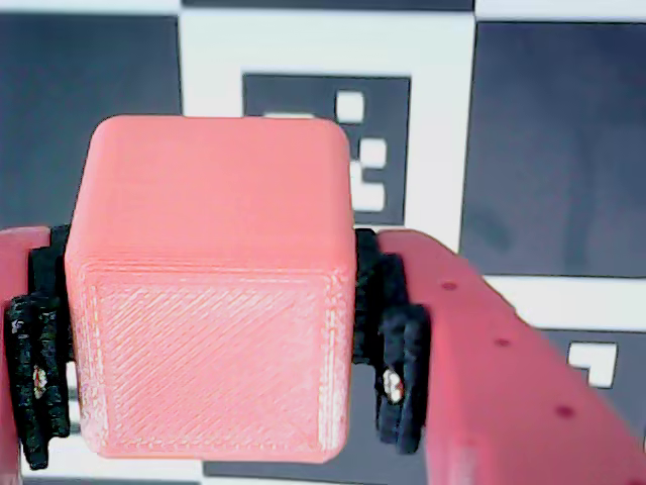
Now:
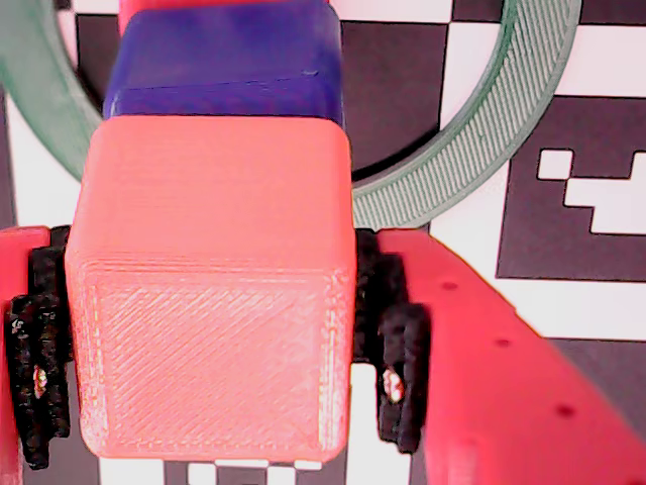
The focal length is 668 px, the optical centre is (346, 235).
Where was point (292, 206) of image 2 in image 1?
moved
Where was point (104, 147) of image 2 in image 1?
moved
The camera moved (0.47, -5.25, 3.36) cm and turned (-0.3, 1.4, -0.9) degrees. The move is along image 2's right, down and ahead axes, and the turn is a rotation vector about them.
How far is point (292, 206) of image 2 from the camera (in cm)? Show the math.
Same point in image 1: it moved, so can't triangulate
Depth ≈ 10.9 cm
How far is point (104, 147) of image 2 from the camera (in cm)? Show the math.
Same point in image 1: it moved, so can't triangulate
Depth ≈ 11.4 cm
